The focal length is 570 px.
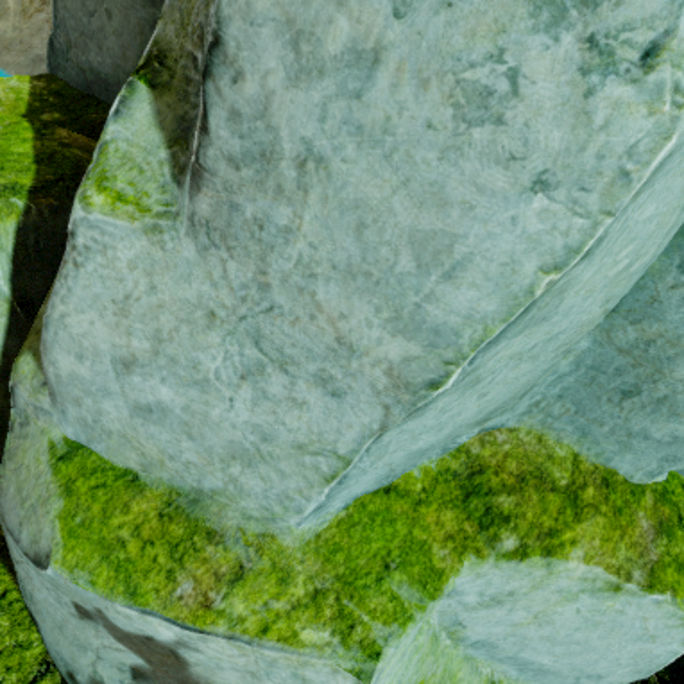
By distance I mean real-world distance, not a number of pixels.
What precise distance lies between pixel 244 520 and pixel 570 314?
1.90 meters

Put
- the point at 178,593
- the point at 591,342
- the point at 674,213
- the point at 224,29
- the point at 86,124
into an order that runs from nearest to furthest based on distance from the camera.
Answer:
the point at 224,29 < the point at 674,213 < the point at 178,593 < the point at 591,342 < the point at 86,124

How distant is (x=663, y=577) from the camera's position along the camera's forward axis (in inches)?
134

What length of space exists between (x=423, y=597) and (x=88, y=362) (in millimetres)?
2233

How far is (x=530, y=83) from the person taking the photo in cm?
182

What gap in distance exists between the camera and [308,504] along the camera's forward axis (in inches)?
112

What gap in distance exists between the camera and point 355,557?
9.87 feet

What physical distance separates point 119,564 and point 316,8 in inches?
109

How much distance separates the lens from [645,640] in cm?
351

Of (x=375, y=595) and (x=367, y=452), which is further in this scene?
(x=375, y=595)

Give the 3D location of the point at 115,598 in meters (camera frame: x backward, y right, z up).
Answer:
(-2.90, -1.24, -1.41)

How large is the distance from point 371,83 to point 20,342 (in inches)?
155

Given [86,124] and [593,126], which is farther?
[86,124]

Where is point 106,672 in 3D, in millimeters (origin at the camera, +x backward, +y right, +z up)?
(-3446, -1554, -2182)

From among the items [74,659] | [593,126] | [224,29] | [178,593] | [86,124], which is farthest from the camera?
[86,124]

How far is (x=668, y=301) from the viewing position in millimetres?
3010

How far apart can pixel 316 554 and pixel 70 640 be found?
6.44 feet

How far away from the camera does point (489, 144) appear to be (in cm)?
193

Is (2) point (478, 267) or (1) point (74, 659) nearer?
(2) point (478, 267)

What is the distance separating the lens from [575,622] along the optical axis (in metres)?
3.42

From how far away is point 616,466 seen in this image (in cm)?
360

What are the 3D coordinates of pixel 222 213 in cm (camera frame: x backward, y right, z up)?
(-243, -51, 53)

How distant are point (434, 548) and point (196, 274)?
1.94 m
